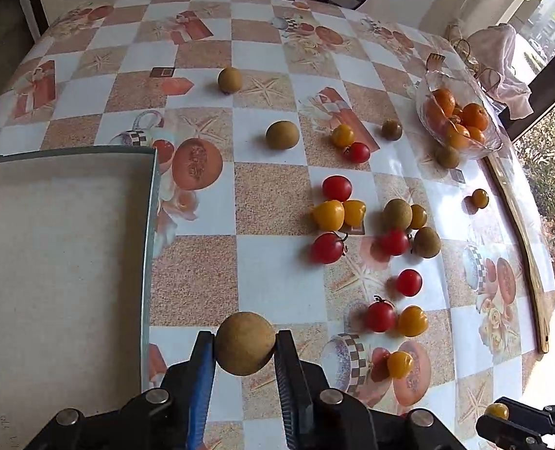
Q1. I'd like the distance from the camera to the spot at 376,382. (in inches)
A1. 7.8 in

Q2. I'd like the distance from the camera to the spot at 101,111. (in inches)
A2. 9.7 in

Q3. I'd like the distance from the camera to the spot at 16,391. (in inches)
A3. 5.1 in

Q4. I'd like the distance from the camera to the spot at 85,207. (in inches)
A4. 7.9 in

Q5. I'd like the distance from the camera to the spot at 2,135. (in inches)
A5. 8.2 in

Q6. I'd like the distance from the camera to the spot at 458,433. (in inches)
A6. 7.5 in

